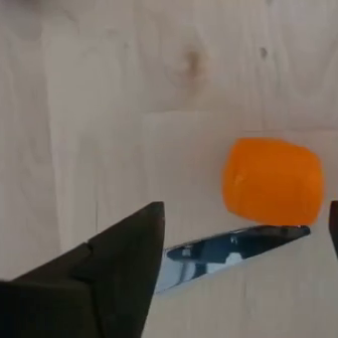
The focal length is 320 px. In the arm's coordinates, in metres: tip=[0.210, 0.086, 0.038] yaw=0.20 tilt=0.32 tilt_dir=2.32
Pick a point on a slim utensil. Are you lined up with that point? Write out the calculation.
Slim utensil: pixel (234, 248)
Going straight down, the gripper lands at: (248, 206)
Gap right in the image ≈ -0.009 m
Gap up in the image ≈ -0.028 m
Image right, in the arm's axes = (cos(yaw), sin(yaw)) = (cos(0.20), sin(0.20)) = (0.980, 0.199)
Image up, in the arm's axes = (-sin(yaw), cos(yaw)) = (-0.199, 0.980)
Move = gap right × image right + gap up × image up = -0.009 × (0.980, 0.199) + (-0.028) × (-0.199, 0.980) = (-0.003, -0.029) m
Goal = tip + move = (0.210, 0.086) + (-0.003, -0.029) = (0.207, 0.057) m
Length of the move = √((-0.003)² + (-0.029)²) = 0.029 m
Lined up (within 0.02 m)? 0.029 ≥ 0.02, so no
